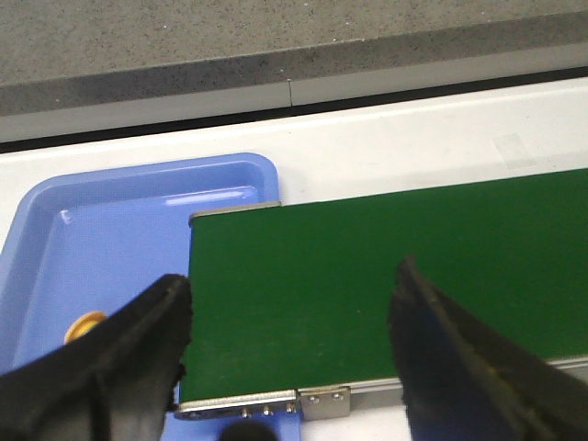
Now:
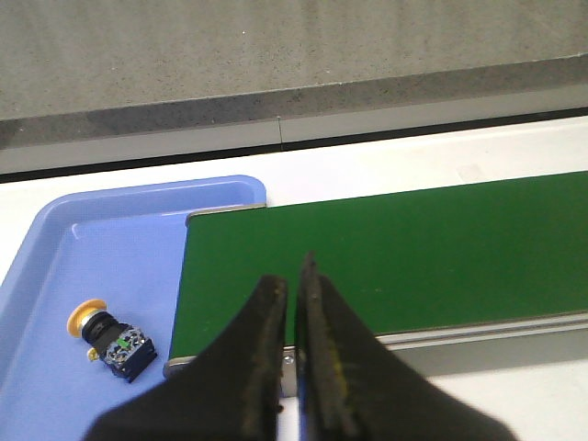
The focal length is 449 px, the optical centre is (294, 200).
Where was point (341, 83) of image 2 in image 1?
[364, 39]
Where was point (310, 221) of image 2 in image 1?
[334, 225]
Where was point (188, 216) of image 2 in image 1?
[191, 215]
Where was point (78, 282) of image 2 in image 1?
[73, 283]
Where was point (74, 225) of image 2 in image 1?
[64, 211]
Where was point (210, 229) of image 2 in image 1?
[219, 234]
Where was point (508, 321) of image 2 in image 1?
[569, 359]
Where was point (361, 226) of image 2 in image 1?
[394, 232]
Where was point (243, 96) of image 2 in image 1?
[248, 57]
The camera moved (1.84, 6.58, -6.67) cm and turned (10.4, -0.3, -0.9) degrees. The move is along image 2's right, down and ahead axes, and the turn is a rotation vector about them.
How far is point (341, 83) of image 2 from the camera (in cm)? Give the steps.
In image 1: (364, 39)
Lens distortion: small
With the camera's turn undone = (364, 39) rotated by (-10.4, 0.3, 0.9) degrees = (365, 127)
Disparity in y = 127 - 83 = 44 px
Pixels from centre = 127 - 200 = -73 px
Depth = (focal length * move down - pixels from centre * move ahead) / disparity = (449 * 6.58 - (-73) * (-6.67)) / 44 = (2954.42 - 486.91) / 44 = 2467.51 / 44 = 56.1 cm
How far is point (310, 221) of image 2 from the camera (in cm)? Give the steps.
In image 1: (334, 225)
Lens distortion: small
With the camera's turn undone = (334, 225) rotated by (-10.4, 0.3, 0.9) degrees = (336, 309)
Disparity in y = 309 - 221 = 88 px
Pixels from centre = 309 - 200 = 109 px
Depth = (focal length * move down - pixels from centre * move ahead) / disparity = (449 * 6.58 - 109 * (-6.67)) / 88 = (2954.42 - (-727.03)) / 88 = 3681.45 / 88 = 41.8 cm
